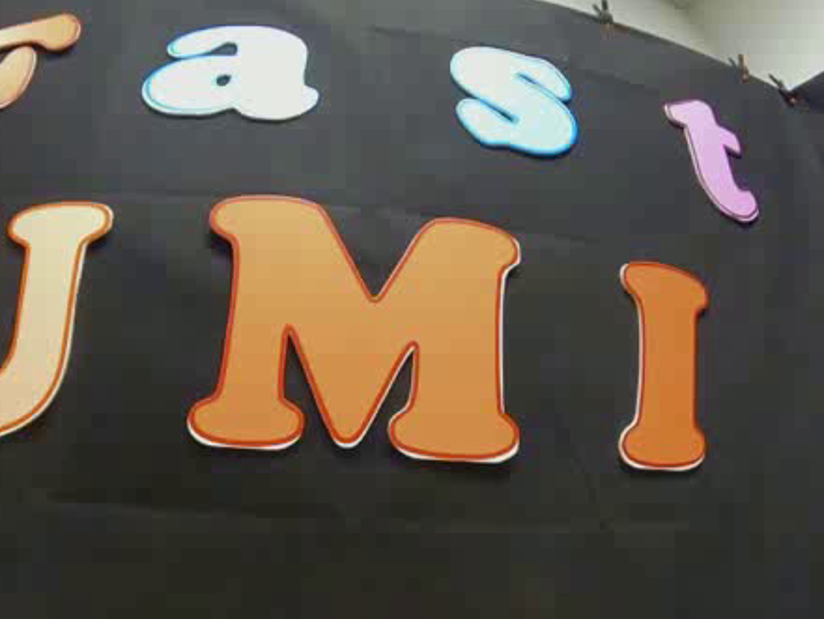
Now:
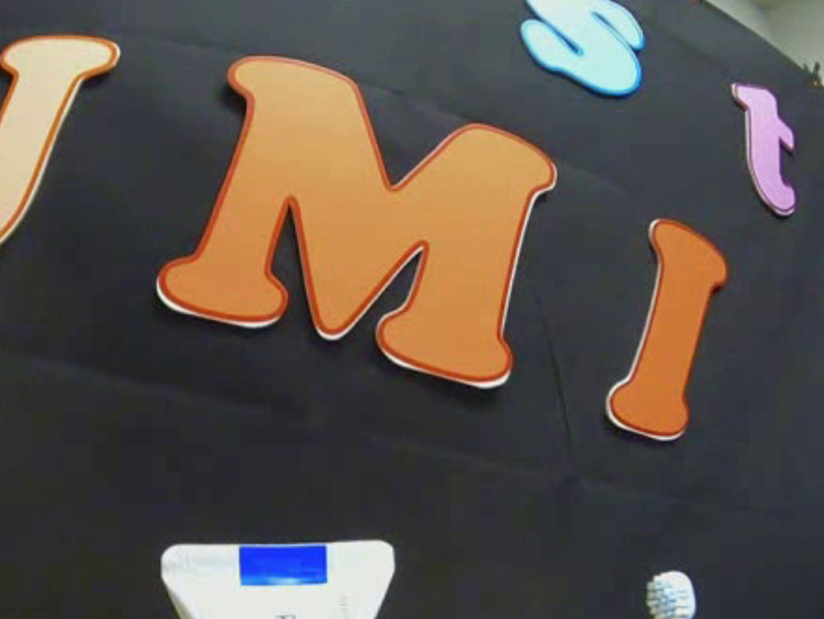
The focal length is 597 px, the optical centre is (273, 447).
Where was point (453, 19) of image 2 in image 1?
[393, 117]
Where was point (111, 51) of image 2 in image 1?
[104, 214]
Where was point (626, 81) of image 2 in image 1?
[564, 136]
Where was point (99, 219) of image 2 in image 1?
[128, 371]
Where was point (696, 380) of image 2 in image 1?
[702, 404]
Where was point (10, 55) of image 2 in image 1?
[17, 226]
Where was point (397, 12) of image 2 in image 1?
[342, 123]
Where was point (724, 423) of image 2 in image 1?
[741, 437]
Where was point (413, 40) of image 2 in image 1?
[363, 147]
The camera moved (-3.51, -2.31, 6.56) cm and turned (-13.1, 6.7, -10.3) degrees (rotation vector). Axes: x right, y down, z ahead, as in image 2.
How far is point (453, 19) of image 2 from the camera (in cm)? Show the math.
Same point in image 1: (393, 117)
Lens distortion: too large to triangulate
Depth ≈ 51.6 cm
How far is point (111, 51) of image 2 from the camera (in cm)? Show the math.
Same point in image 1: (104, 214)
Lens distortion: too large to triangulate
Depth ≈ 48.5 cm
